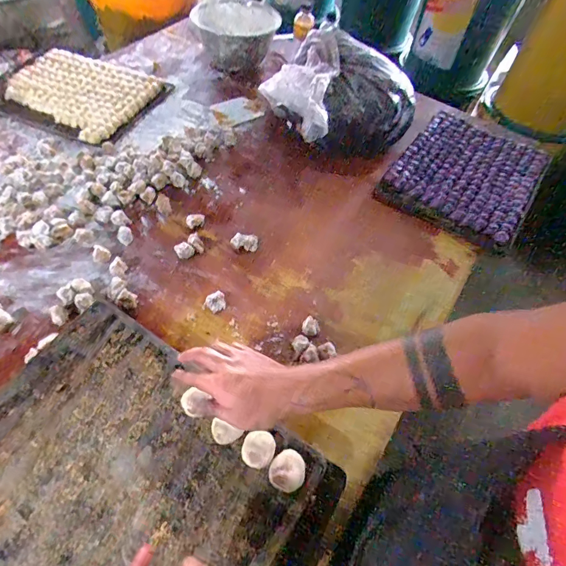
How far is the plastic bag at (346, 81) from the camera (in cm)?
90.9
